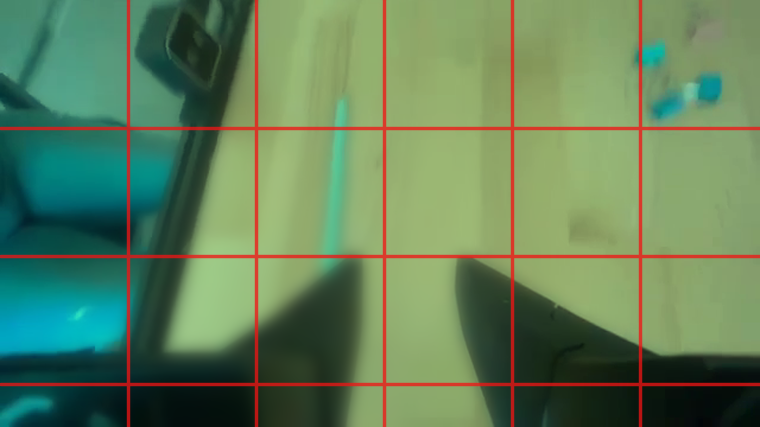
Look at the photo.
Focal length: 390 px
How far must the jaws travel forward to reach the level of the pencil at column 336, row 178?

15.9 cm

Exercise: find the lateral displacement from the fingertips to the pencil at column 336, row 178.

3.9 cm left

